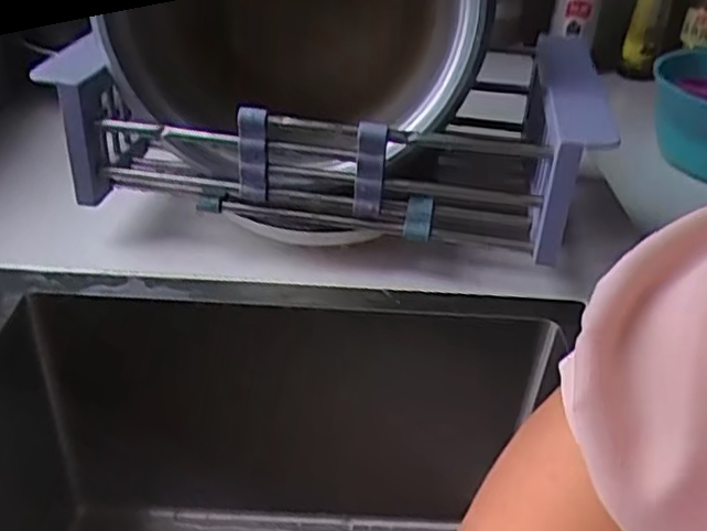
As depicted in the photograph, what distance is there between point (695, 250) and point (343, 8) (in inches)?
17.08

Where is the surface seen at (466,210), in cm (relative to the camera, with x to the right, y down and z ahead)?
(7.6, -3.7, 48.8)

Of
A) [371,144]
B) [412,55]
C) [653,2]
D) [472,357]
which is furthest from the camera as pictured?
[653,2]

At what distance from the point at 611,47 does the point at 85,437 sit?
57.9 cm

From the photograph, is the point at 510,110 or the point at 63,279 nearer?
the point at 63,279

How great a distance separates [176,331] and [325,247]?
116 mm

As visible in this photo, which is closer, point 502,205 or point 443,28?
point 502,205

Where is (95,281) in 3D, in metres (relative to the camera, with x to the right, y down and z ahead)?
(-0.169, 0.010, 0.475)

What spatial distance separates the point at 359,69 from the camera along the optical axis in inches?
27.62

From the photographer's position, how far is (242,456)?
1.795 feet

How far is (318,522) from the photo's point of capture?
563mm

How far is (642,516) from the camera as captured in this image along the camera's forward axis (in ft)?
0.788

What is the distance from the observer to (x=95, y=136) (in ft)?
1.529

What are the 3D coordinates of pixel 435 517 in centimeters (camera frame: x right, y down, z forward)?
(6.4, 19.6, 56.8)

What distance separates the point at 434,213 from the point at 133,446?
0.277 m

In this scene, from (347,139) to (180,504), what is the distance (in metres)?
0.311

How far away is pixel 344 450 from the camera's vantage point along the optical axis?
54.5 cm

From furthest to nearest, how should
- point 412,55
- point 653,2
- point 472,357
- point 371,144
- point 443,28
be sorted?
point 653,2, point 412,55, point 443,28, point 472,357, point 371,144

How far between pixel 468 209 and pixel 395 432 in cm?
17.3

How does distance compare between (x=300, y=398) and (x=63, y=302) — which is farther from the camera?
(x=300, y=398)

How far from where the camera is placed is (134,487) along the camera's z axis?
1.795ft

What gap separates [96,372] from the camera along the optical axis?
0.501 metres

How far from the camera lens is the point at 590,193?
1.856 feet
